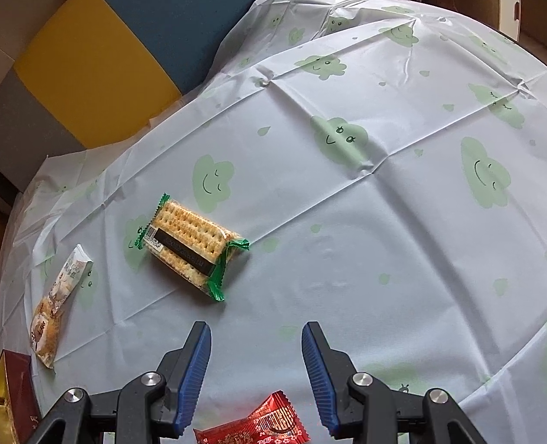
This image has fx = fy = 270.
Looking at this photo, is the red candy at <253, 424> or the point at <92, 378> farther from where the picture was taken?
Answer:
The point at <92, 378> is deeper.
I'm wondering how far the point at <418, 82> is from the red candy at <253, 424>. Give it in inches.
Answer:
My estimate is 12.6 in.
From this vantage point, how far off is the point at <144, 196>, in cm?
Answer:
27.0 cm, roughly.
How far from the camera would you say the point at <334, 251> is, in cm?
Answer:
17.4 cm or so.
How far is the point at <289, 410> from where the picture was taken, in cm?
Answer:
12.9 cm from the camera.
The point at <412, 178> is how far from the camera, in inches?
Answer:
Approximately 6.9 in.
